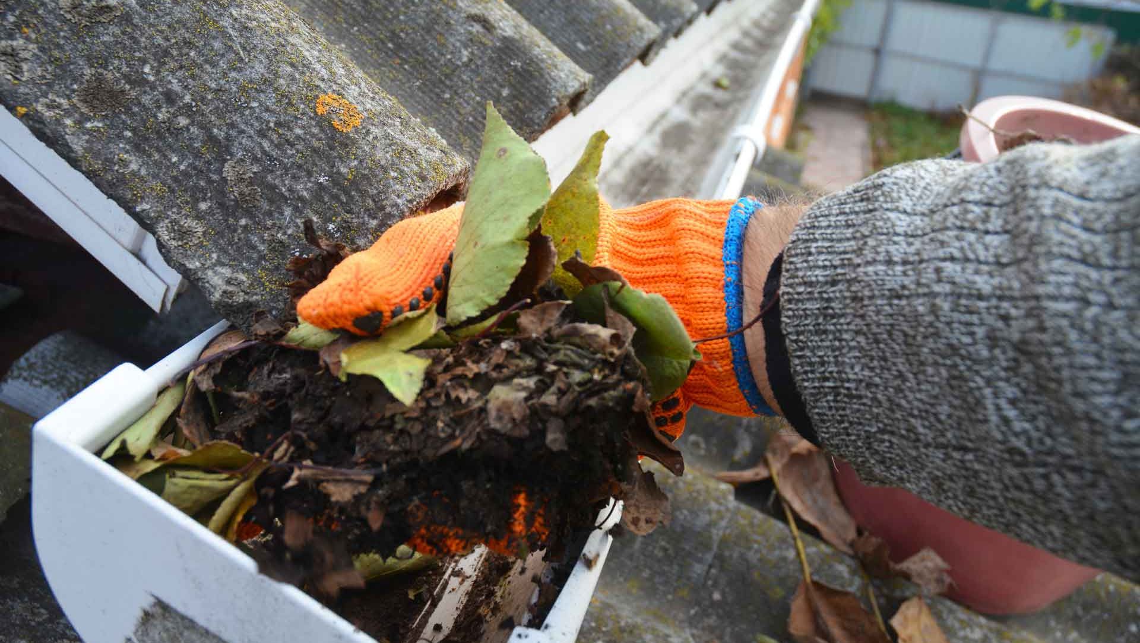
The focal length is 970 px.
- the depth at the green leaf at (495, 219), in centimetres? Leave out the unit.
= 35.2
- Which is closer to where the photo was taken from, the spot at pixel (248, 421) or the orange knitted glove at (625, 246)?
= spot at pixel (248, 421)
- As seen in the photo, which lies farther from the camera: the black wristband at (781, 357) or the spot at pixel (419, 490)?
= black wristband at (781, 357)
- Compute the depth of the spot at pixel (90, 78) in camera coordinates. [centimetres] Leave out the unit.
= 37.4
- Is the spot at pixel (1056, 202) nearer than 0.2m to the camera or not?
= Nope.
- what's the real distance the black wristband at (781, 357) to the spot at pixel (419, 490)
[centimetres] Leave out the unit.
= 14.9
